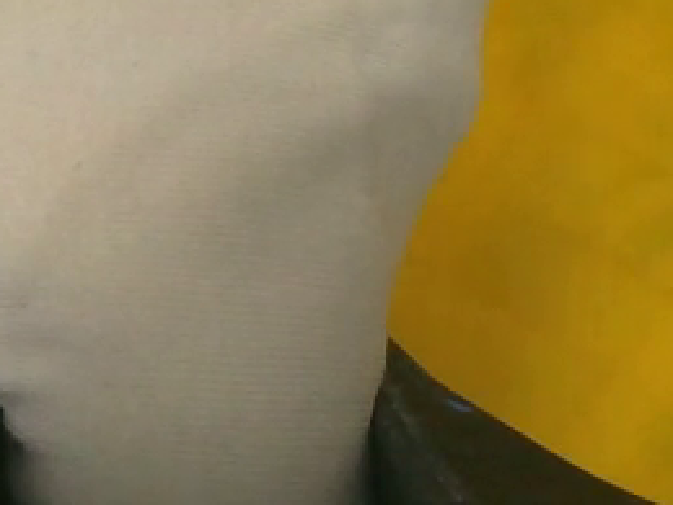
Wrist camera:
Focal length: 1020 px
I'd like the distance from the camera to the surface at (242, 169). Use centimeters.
8.8 centimeters
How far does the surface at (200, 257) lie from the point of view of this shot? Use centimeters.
8.9 centimeters
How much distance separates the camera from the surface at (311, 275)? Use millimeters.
94 millimeters
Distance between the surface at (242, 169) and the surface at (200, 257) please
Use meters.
0.009 meters
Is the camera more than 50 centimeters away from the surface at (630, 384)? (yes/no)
no
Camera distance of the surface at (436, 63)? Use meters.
0.097 meters
